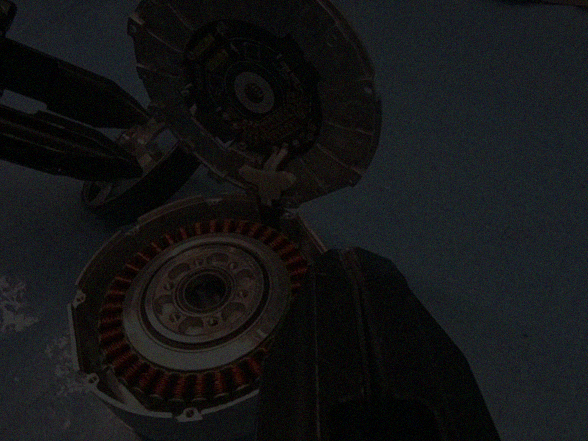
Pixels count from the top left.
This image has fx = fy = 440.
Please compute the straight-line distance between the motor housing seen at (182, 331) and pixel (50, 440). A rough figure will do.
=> Around 3 inches, point to point.
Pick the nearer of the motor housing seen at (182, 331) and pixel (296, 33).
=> It's pixel (296, 33).
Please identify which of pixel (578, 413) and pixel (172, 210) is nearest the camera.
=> I'd say pixel (578, 413).
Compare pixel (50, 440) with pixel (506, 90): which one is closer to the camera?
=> Pixel (50, 440) is the nearer one.
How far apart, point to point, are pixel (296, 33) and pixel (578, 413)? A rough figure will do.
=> Around 6 inches.
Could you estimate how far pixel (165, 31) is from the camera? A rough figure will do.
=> Roughly 6 inches.
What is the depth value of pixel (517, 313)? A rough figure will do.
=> About 7 inches from the camera.
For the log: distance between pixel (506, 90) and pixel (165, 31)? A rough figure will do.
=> roughly 9 inches
